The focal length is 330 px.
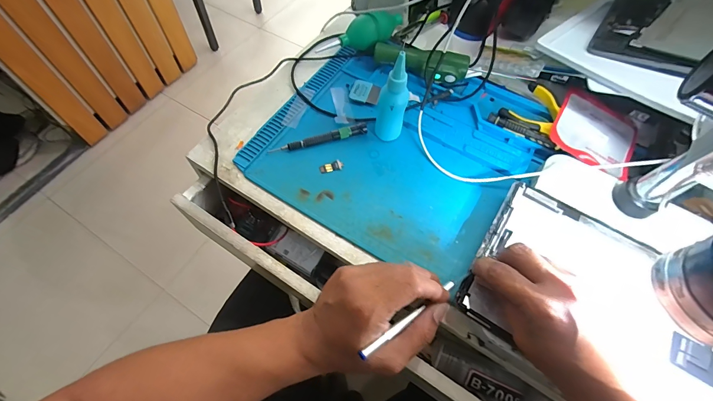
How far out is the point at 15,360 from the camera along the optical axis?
42.28 inches

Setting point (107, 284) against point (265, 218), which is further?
point (107, 284)

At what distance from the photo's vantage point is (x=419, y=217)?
15.79 inches

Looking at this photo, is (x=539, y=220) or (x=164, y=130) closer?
(x=539, y=220)

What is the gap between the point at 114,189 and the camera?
50.32 inches

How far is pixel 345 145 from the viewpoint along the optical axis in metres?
0.44

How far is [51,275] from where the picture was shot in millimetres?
1147

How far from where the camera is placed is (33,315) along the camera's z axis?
1112 millimetres

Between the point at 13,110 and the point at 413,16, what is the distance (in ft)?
5.55

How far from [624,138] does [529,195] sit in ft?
0.64

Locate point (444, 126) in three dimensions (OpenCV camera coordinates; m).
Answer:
(0.119, -0.101, 0.462)

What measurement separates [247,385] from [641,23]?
66.7cm

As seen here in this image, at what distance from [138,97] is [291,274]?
55.22 inches

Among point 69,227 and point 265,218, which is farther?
point 69,227

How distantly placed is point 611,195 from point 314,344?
1.227 feet

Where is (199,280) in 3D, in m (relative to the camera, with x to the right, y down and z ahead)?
(-0.563, 0.285, 1.172)

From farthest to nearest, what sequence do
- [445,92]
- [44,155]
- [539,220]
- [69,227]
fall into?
[44,155] → [69,227] → [445,92] → [539,220]

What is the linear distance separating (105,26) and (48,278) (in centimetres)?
90.9

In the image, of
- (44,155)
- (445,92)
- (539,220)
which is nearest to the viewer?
(539,220)

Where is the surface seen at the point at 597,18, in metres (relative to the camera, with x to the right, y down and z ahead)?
(0.350, -0.266, 0.499)

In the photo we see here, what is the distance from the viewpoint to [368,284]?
28.4 centimetres

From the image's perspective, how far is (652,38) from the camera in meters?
0.45

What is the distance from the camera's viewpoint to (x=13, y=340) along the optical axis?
3.564 feet
